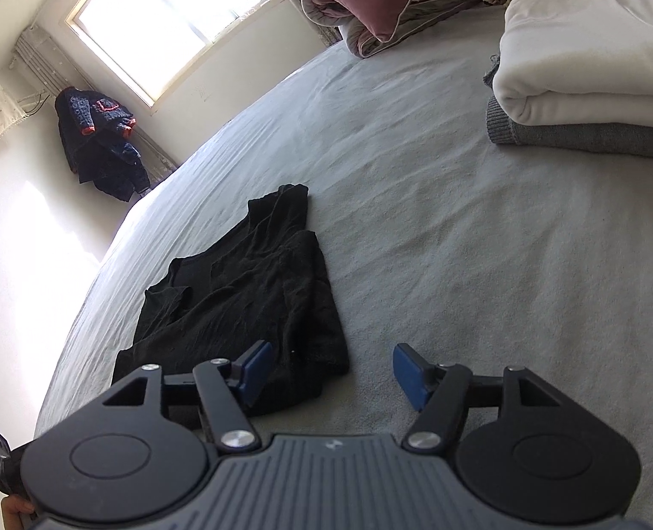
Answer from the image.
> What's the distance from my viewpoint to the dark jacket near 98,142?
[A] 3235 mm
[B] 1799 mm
B
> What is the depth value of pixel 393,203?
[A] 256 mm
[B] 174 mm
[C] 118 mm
A
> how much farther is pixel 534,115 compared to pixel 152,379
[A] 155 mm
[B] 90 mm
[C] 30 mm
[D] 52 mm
B
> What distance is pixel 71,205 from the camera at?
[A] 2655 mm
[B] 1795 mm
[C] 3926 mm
B
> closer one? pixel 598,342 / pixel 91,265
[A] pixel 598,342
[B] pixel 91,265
A
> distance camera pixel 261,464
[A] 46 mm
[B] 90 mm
A
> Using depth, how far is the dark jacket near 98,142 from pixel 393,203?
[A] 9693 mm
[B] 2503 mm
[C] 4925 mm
B
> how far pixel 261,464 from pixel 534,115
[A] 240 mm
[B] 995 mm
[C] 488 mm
A
